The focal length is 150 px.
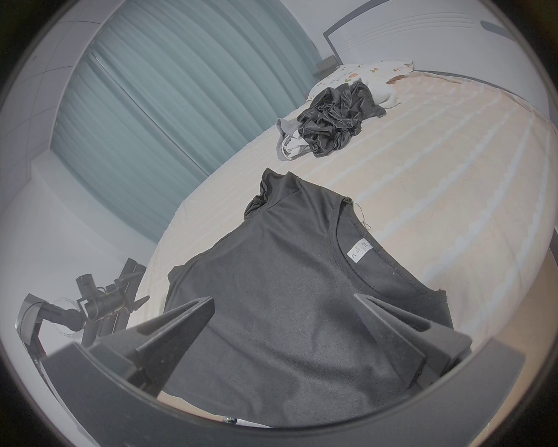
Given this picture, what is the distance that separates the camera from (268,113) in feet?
4.216

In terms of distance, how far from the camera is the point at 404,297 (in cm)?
11.9

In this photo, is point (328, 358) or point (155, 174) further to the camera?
point (155, 174)

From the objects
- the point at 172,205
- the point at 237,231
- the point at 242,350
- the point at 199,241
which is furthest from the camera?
the point at 172,205

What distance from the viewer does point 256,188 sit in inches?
19.01

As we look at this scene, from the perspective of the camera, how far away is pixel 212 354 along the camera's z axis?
0.652ft

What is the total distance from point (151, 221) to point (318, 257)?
255.1 centimetres

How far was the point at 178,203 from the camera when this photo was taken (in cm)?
175.4

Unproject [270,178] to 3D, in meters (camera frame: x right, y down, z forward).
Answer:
(-0.022, -0.124, 0.399)

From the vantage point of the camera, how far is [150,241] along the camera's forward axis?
2048 mm

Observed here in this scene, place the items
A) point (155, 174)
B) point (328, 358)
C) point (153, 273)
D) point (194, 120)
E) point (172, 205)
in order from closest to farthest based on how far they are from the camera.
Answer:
point (328, 358)
point (153, 273)
point (194, 120)
point (155, 174)
point (172, 205)

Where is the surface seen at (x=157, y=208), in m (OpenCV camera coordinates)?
(-1.678, -0.211, 1.738)

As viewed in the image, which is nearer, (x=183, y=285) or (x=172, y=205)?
(x=183, y=285)

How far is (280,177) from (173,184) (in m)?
1.795

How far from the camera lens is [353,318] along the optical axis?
13.9 centimetres

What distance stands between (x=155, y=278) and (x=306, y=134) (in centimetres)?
88.6

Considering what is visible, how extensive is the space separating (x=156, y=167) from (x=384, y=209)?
81.99 inches

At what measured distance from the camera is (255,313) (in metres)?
0.212

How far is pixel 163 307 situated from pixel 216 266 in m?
0.311

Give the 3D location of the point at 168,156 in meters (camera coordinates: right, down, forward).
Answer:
(-1.217, -0.750, 1.351)

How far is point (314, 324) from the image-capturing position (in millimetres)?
159

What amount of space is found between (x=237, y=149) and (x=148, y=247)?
211.4 centimetres

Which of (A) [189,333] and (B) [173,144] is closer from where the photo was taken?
(A) [189,333]
